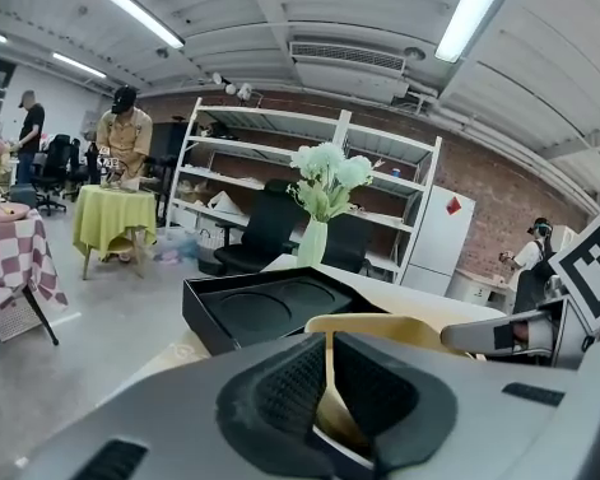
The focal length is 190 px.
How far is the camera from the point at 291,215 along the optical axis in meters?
1.737

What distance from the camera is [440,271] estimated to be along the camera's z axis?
1.655 metres

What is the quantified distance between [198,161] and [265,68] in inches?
71.22

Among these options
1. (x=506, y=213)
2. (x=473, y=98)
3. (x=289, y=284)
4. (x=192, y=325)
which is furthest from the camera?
(x=506, y=213)

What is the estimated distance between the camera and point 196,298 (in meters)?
0.171

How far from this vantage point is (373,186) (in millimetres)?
2268

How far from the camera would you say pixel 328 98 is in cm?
234.5

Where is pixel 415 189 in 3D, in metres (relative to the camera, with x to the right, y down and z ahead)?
(1.108, -0.501, 1.620)

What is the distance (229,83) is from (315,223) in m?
2.918

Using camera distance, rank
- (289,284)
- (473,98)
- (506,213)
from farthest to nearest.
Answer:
(506,213), (473,98), (289,284)

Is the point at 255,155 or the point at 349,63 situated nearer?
the point at 349,63

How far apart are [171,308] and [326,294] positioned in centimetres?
166.0

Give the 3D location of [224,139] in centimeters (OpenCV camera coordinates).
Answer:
(-95.4, -123.6, 219.9)

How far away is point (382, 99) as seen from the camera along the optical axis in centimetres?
198.7

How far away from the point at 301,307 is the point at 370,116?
281.5 cm

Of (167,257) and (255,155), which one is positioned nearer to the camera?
(167,257)

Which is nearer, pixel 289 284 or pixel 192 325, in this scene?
pixel 192 325

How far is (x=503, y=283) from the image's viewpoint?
1.503 metres

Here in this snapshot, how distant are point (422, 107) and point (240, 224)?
2.645 metres

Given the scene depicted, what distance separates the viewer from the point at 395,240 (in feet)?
7.414

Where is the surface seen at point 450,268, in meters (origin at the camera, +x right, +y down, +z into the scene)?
(1.539, 0.296, 1.619)

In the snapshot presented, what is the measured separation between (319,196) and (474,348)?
326mm

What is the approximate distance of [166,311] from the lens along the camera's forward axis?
1.391 meters
